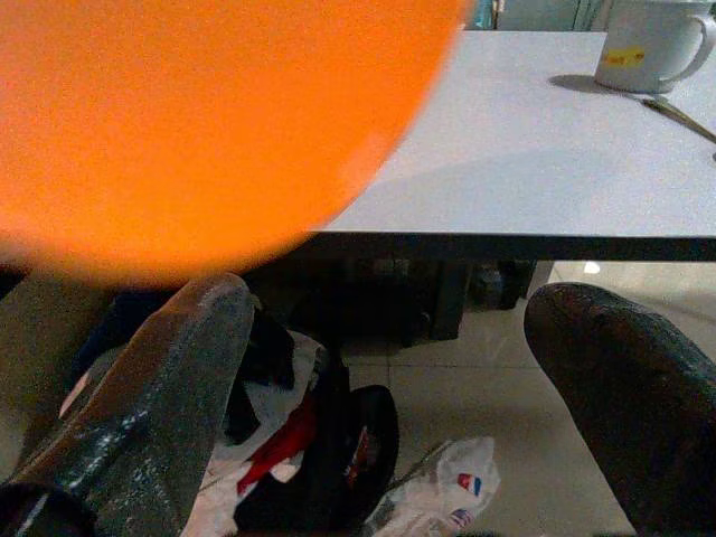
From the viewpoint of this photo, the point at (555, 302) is 4 inches away.
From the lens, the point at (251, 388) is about 28 inches away.
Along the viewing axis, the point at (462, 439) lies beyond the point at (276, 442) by 8 inches.
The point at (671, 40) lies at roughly 16 inches from the camera.
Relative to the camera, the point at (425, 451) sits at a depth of 35 inches.
